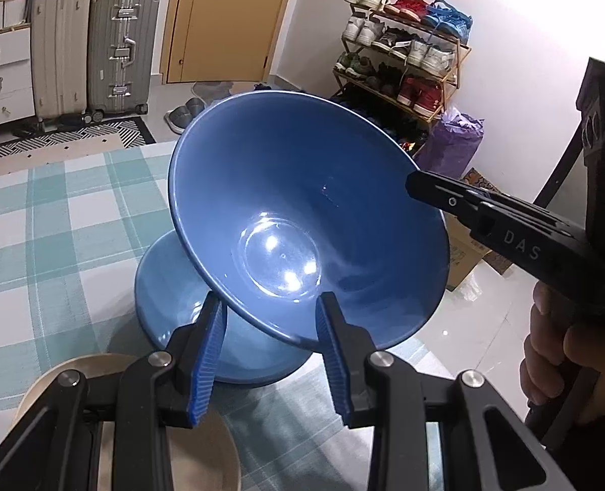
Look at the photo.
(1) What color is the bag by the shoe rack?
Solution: The bag is purple.
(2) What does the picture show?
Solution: A blue bowl is held up by grippers above another bowl on a checkered tablecloth, with shoes on a rack and suitcases in the background.
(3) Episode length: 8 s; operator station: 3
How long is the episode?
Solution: 8 seconds
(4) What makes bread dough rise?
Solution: Yeast
(5) Depth to pixel (400, 110), please.
Solution: Around 1814 millimetres
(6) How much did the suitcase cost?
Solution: I can't tell its price from the photo.
